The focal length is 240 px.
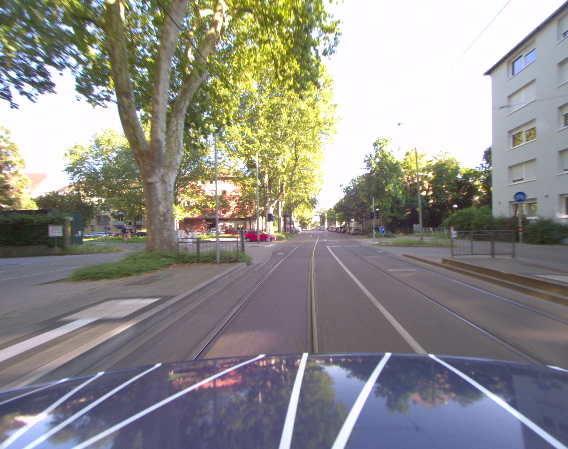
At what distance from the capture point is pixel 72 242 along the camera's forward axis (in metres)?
21.4

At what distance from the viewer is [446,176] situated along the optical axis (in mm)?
35838

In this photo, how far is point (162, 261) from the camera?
8.76m

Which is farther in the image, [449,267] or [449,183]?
[449,183]

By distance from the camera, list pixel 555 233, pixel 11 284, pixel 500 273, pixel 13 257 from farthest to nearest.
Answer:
pixel 13 257
pixel 555 233
pixel 11 284
pixel 500 273

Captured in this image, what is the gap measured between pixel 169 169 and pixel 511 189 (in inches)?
939

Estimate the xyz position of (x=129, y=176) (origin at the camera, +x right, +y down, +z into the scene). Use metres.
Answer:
(-24.79, -7.78, 42.62)

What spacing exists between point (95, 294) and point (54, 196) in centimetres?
4622

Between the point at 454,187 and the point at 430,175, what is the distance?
8918 mm

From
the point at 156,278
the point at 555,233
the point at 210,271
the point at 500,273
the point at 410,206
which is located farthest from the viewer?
the point at 410,206

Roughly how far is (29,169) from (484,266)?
47.2 meters

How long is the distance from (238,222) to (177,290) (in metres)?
65.0

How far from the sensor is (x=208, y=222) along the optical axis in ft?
232

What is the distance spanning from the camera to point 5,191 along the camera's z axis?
105ft

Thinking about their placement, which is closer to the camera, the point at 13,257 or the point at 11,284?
the point at 11,284

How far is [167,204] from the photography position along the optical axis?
30.8 ft

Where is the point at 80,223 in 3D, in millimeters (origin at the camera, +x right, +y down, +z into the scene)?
(-16846, -26, 22182)

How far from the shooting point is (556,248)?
12695mm

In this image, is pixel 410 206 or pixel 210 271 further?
pixel 410 206

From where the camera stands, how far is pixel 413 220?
142 feet

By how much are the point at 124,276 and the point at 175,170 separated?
4461mm

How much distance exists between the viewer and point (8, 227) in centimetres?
1763

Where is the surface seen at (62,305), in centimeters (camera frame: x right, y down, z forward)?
(-428, 159, 515)
